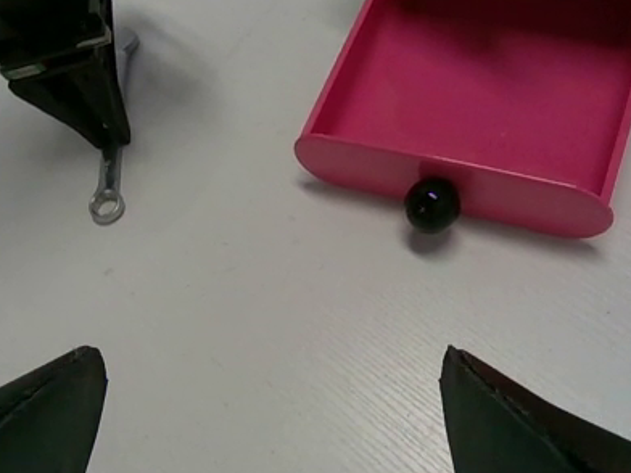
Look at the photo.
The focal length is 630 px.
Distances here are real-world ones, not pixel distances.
Quick check: how far is point (18, 411) from point (195, 39)? A rough figure will do.
approx 0.45 meters
What's the distance from my viewpoint to point (586, 391)? A rough figure will do.
About 0.30 meters.
What's the range from the camera to point (145, 340)? A rough figure will do.
Estimated at 0.37 meters.
does the camera sit more than 0.2 meters from point (266, 464)
yes
Check whether the distance from the camera to point (195, 39) exceeds 0.3 meters.
yes
What depth would a depth sensor at the camera report for point (422, 21)? A rough figure will do.
Roughly 0.44 meters from the viewpoint.
farther from camera: point (18, 411) or point (7, 343)?
Point (7, 343) is farther.
Between point (266, 464) and point (7, 343), how far is it? A rough figure will do.
roughly 0.19 meters
